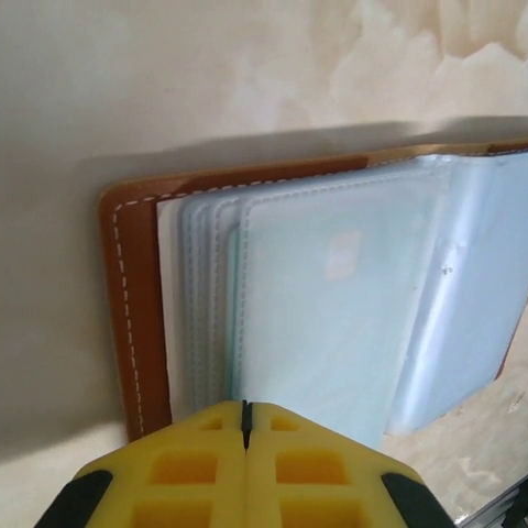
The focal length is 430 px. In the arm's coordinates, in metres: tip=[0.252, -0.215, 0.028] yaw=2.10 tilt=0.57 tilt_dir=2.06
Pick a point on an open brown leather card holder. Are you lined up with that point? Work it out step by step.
Open brown leather card holder: pixel (135, 330)
Where the gripper would land: (212, 383)
Offset right in the image ≈ -0.018 m
Offset up in the image ≈ 0.025 m
Image right, in the arm's axes = (cos(yaw), sin(yaw)) = (cos(2.10), sin(2.10)) = (-0.505, 0.863)
Image up, in the arm's axes = (-sin(yaw), cos(yaw)) = (-0.863, -0.505)
Move = offset right × image right + offset up × image up = -0.018 × (-0.505, 0.863) + 0.025 × (-0.863, -0.505) = (-0.012, -0.028) m
Target = tip + move = (0.252, -0.215) + (-0.012, -0.028) = (0.240, -0.243) m
Length of the move = √((-0.012)² + (-0.028)²) = 0.030 m
Lined up (within 0.02 m)? 0.030 ≥ 0.02, so no
